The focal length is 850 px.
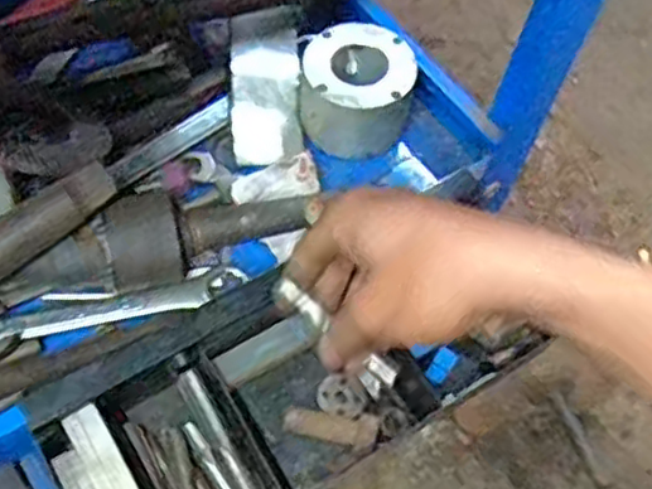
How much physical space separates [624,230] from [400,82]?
1.905ft

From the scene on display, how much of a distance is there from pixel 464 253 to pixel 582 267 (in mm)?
46

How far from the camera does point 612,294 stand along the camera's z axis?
331 mm

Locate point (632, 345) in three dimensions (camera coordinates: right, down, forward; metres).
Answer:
(0.117, 0.039, 0.330)

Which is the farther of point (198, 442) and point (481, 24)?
point (481, 24)

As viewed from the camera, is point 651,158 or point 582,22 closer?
point 582,22

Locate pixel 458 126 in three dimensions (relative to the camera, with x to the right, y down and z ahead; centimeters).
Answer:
(8.9, -7.9, 58.0)

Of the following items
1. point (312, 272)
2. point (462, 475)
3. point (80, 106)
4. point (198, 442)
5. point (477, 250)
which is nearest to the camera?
point (477, 250)

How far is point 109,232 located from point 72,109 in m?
0.11

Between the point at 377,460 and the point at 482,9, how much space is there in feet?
2.17

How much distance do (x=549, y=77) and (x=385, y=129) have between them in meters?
0.11

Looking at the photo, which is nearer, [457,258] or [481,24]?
[457,258]

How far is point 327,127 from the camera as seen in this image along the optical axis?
0.57 m

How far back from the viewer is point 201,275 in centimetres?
51.4

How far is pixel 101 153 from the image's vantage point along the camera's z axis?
529 mm

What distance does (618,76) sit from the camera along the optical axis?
1.14m

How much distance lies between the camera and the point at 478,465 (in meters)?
0.84

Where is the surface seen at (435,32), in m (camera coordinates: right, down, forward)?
(0.149, -0.291, 1.179)

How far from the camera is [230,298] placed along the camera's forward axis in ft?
1.49

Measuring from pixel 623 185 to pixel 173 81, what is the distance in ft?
2.20

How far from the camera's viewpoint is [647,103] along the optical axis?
3.736 feet

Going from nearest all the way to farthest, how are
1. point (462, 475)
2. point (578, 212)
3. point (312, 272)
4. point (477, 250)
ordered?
point (477, 250), point (312, 272), point (462, 475), point (578, 212)

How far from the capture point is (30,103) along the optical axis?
1.693 feet
